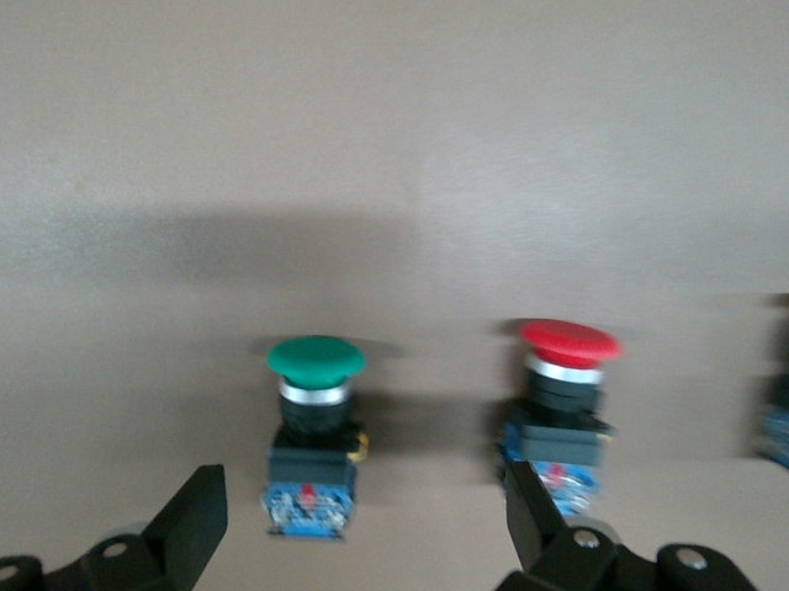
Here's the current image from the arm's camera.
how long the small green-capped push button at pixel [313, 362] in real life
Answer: approx. 3.7 cm
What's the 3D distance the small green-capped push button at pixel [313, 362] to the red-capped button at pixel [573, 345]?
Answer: approx. 10.0 cm
